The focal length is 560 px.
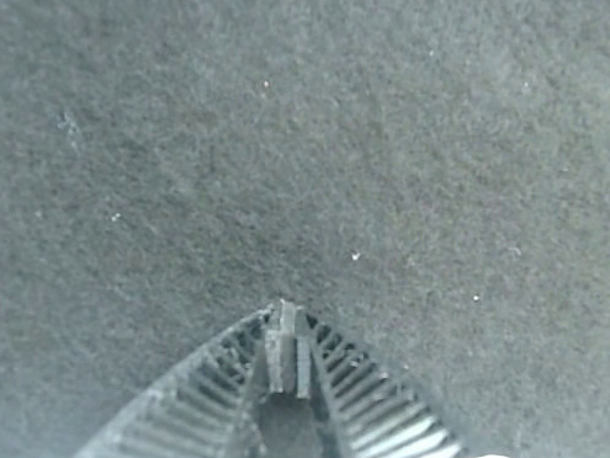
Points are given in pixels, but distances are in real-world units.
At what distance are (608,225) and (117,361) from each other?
115mm

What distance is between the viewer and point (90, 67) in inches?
4.96

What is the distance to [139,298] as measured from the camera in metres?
0.127

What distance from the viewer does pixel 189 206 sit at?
0.125 meters

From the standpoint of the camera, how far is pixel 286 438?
0.125m

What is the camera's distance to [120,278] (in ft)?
0.419

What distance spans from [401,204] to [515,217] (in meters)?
0.026

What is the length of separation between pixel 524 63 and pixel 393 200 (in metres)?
0.043

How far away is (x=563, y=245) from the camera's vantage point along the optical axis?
0.125 meters

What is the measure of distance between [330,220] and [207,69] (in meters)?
0.044

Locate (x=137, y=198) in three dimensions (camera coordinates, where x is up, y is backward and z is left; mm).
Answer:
(7, -127, 38)

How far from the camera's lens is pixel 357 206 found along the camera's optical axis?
0.125 meters

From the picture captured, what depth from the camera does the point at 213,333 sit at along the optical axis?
0.410 ft

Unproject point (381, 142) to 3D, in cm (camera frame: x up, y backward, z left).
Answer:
(2.0, -12.5, -1.7)

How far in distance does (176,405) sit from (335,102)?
7.1 cm

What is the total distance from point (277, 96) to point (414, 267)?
49 millimetres

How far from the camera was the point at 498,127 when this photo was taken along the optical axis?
12.5 centimetres

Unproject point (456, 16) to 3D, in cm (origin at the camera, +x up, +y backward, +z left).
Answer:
(4.8, -12.5, -3.4)
